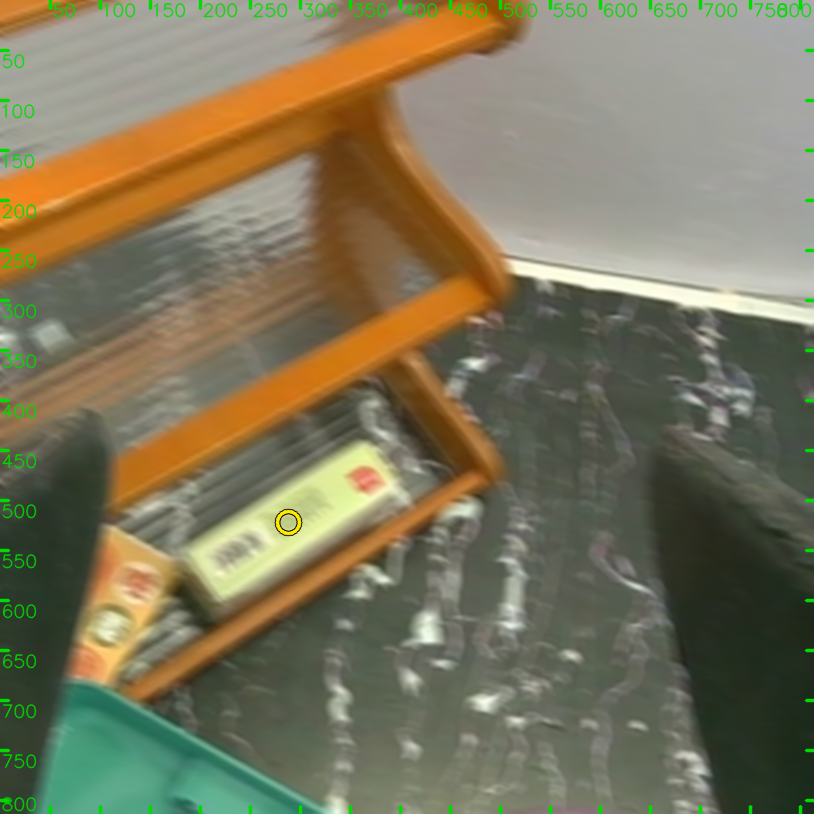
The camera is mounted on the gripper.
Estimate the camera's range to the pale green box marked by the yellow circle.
about 51.3 cm
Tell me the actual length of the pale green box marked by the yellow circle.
about 11.8 cm
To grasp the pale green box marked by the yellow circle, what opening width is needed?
about 3.8 cm
